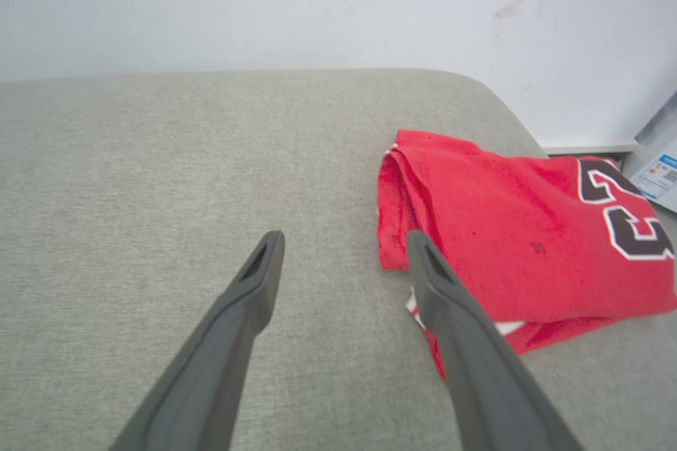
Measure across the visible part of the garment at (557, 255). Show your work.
Actual size ≈ 19.5 cm
Edge pixels: (378, 228), (673, 273)
Apparent size = √((673 − 378)² + (273 − 228)²) = 298 px
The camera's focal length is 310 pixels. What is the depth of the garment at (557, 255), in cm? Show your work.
Depth = focal length × actual size ÷ apparent size = 310 × 19.5 ÷ 298 = 20.3 cm
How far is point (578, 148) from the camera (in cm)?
76.5
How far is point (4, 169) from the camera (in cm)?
23.9
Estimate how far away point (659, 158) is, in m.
0.646
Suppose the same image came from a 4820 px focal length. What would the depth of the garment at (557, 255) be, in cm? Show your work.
Depth = focal length × actual size ÷ apparent size = 4820 × 19.5 ÷ 298 = 315.4 cm
